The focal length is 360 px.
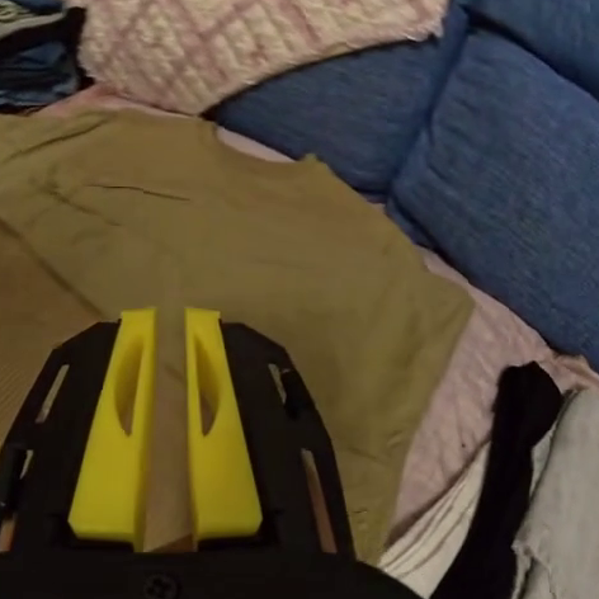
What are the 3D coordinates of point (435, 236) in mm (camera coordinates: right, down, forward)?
(306, -137, 788)

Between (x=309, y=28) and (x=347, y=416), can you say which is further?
(x=309, y=28)

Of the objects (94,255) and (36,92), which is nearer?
(94,255)

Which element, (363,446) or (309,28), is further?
(309,28)

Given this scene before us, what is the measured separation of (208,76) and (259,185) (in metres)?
0.359

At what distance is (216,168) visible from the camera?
2.601 feet

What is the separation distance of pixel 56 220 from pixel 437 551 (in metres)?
0.826

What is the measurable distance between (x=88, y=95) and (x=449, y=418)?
4.370 feet

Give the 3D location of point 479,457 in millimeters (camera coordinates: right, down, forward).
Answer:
(298, 235, 518)

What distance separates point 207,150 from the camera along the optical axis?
32.63 inches

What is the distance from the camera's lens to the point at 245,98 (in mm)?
839

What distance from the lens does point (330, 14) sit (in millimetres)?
668

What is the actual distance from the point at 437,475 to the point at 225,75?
0.954m

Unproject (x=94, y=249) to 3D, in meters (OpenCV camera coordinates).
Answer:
(-0.350, -0.093, 0.549)

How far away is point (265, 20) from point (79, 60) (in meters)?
0.747

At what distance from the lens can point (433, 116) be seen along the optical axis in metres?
0.739

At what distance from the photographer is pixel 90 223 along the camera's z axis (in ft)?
1.925

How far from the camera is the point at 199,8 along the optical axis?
74.4 cm

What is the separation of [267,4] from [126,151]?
0.500m

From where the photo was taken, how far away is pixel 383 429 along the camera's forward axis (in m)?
0.482

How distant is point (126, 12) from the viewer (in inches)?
32.39
